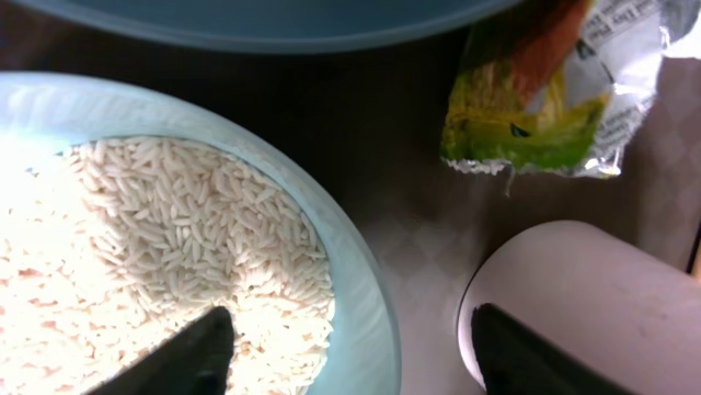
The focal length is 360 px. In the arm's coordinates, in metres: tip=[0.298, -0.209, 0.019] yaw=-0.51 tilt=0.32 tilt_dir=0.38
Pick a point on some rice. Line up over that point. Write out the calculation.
Rice: at (154, 234)
Going straight down, the gripper lands at: (342, 305)
Gap right in the picture ≈ -0.049 m
Gap up in the picture ≈ 0.024 m
Picture right, in the arm's axes = (cos(yaw), sin(yaw)) = (cos(-0.51), sin(-0.51)) = (0.873, -0.488)
Picture up, in the arm's axes = (-sin(yaw), cos(yaw)) = (0.488, 0.873)
Move = gap right · picture right + gap up · picture up = -0.049 · (0.873, -0.488) + 0.024 · (0.488, 0.873) = (-0.031, 0.045) m
Goal = tip + move = (0.298, -0.209) + (-0.031, 0.045) = (0.267, -0.164) m
Distance to move = √((-0.031)² + 0.045²) = 0.055 m
Lined up before moving (within 0.02 m)? 0.055 ≥ 0.02, so no
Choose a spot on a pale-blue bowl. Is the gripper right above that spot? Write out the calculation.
Pale-blue bowl: at (61, 110)
Going straight down, the gripper lands at: (342, 305)
Gap right in the picture ≈ -0.064 m
Gap up in the picture ≈ 0.055 m
Picture right, in the arm's axes = (cos(yaw), sin(yaw)) = (cos(-0.51), sin(-0.51)) = (0.873, -0.488)
Picture up, in the arm's axes = (-sin(yaw), cos(yaw)) = (0.488, 0.873)
Move = gap right · picture right + gap up · picture up = -0.064 · (0.873, -0.488) + 0.055 · (0.488, 0.873) = (-0.029, 0.079) m
Goal = tip + move = (0.298, -0.209) + (-0.029, 0.079) = (0.269, -0.130) m
Distance to move = √((-0.029)² + 0.079²) = 0.084 m
Lined up (within 0.02 m)? 0.084 ≥ 0.02, so no
